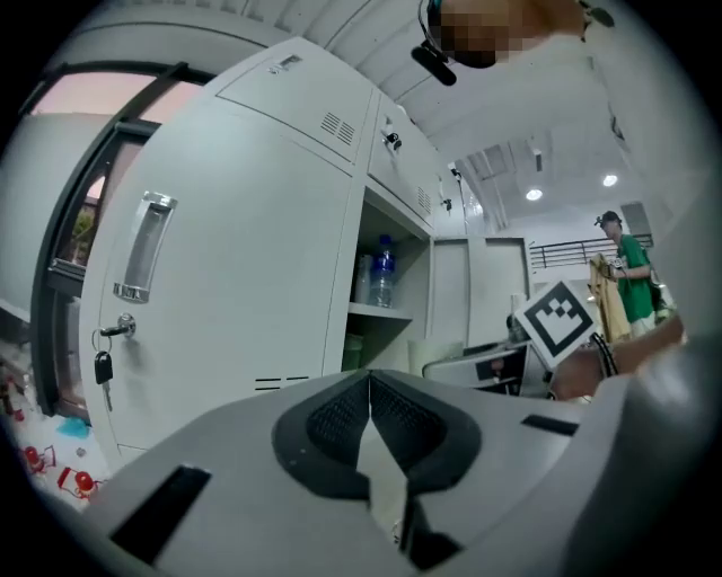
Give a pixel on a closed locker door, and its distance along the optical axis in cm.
237,259, 15.2 cm
